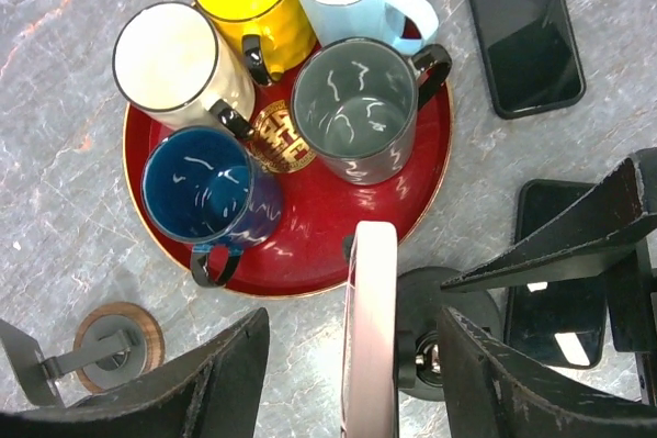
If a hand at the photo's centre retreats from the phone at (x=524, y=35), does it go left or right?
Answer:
left
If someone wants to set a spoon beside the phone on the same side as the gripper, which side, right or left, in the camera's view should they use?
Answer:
left
